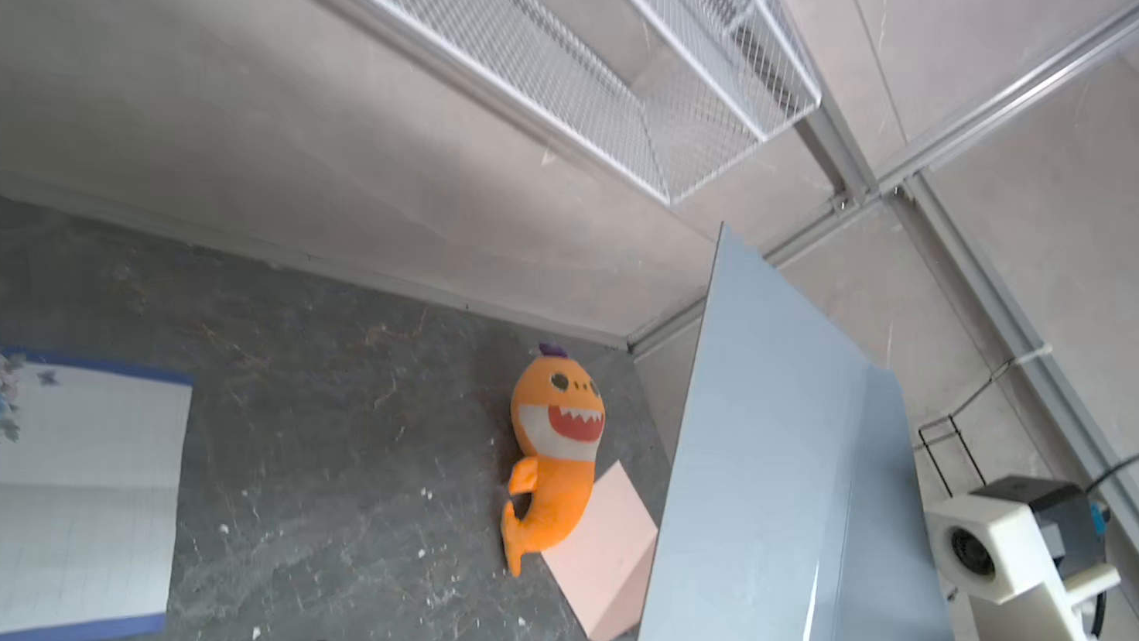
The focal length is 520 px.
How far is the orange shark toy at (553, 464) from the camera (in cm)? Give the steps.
True size ~ 20.5 cm
Opposite edges: (547, 547), (563, 350)
Size in pixels = sqrt((563 - 547)**2 + (547 - 350)**2) = 198 px
Distance = focal length * true size / size in pixels = 520 * 20.5 / 198 = 53.8 cm
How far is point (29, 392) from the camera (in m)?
0.314
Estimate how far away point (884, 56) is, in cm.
54.3
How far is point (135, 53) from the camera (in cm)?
33.8
